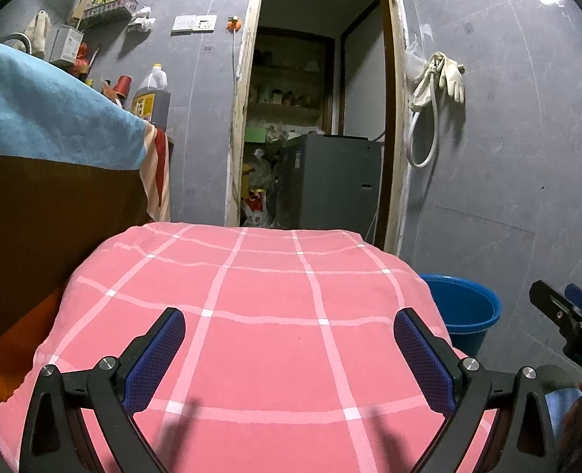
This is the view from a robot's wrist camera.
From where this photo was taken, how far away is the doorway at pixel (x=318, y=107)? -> 2055 millimetres.
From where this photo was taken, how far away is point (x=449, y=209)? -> 864 millimetres.
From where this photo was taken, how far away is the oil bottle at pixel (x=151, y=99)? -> 568 millimetres.
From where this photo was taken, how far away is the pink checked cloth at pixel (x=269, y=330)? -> 198 millimetres.
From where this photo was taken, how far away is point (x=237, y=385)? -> 136 millimetres.
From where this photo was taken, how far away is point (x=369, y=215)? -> 1432 millimetres.
